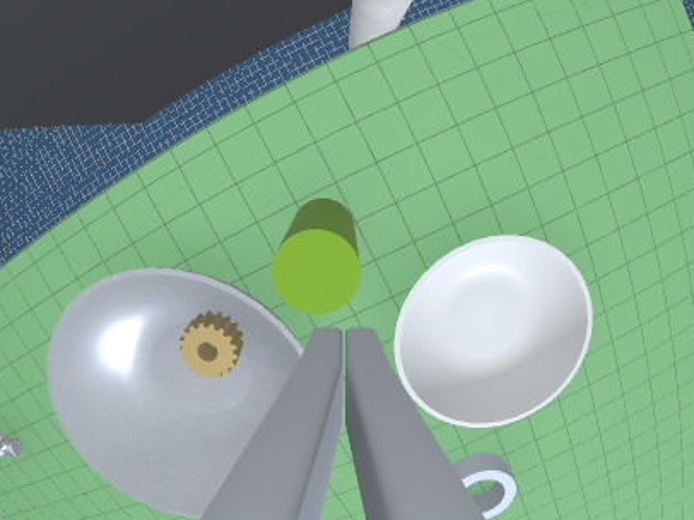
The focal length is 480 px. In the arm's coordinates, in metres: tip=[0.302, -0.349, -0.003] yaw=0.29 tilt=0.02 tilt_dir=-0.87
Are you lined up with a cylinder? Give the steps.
Cylinder: at (318, 259)
Where the gripper would land: (342, 275)
Offset right in the image ~ -0.009 m
Offset up in the image ~ 0.007 m
Image right, in the arm's axes = (cos(yaw), sin(yaw)) = (cos(0.29), sin(0.29)) = (0.958, 0.286)
Image up, in the arm's axes = (-sin(yaw), cos(yaw)) = (-0.286, 0.958)
Move = offset right * image right + offset up * image up = -0.009 * (0.958, 0.286) + 0.007 * (-0.286, 0.958) = (-0.011, 0.004) m
Goal = tip + move = (0.302, -0.349) + (-0.011, 0.004) = (0.291, -0.345) m
Length of the move = sqrt((-0.011)**2 + 0.004**2) = 0.012 m
Lined up (within 0.02 m)? 0.012 < 0.02, so yes
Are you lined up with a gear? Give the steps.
Gear: at (205, 353)
Where the gripper would land: (342, 275)
Offset right in the image ~ -0.075 m
Offset up in the image ~ -0.064 m
Image right, in the arm's axes = (cos(yaw), sin(yaw)) = (cos(0.29), sin(0.29)) = (0.958, 0.286)
Image up, in the arm's axes = (-sin(yaw), cos(yaw)) = (-0.286, 0.958)
Move = offset right * image right + offset up * image up = -0.075 * (0.958, 0.286) + (-0.064) * (-0.286, 0.958) = (-0.054, -0.083) m
Goal = tip + move = (0.302, -0.349) + (-0.054, -0.083) = (0.248, -0.432) m
Length of the move = sqrt((-0.054)**2 + (-0.083)**2) = 0.099 m
Lined up (within 0.02 m)? 0.099 >= 0.02, so no
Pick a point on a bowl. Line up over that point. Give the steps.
Bowl: at (493, 330)
Where the gripper would land: (342, 275)
Offset right in the image ~ 0.087 m
Offset up in the image ~ -0.056 m
Image right, in the arm's axes = (cos(yaw), sin(yaw)) = (cos(0.29), sin(0.29)) = (0.958, 0.286)
Image up, in the arm's axes = (-sin(yaw), cos(yaw)) = (-0.286, 0.958)
Move = offset right * image right + offset up * image up = 0.087 * (0.958, 0.286) + (-0.056) * (-0.286, 0.958) = (0.099, -0.029) m
Goal = tip + move = (0.302, -0.349) + (0.099, -0.029) = (0.401, -0.378) m
Length of the move = sqrt(0.099**2 + (-0.029)**2) = 0.103 m
Lined up before the move (within 0.02 m)? 0.103 >= 0.02, so no
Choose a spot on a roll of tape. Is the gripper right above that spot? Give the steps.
Roll of tape: at (488, 469)
Where the gripper would land: (342, 275)
Offset right in the image ~ 0.093 m
Offset up in the image ~ -0.149 m
Image right, in the arm's axes = (cos(yaw), sin(yaw)) = (cos(0.29), sin(0.29)) = (0.958, 0.286)
Image up, in the arm's axes = (-sin(yaw), cos(yaw)) = (-0.286, 0.958)
Move = offset right * image right + offset up * image up = 0.093 * (0.958, 0.286) + (-0.149) * (-0.286, 0.958) = (0.132, -0.116) m
Goal = tip + move = (0.302, -0.349) + (0.132, -0.116) = (0.434, -0.465) m
Length of the move = sqrt(0.132**2 + (-0.116)**2) = 0.176 m
Lined up (within 0.02 m)? 0.176 >= 0.02, so no
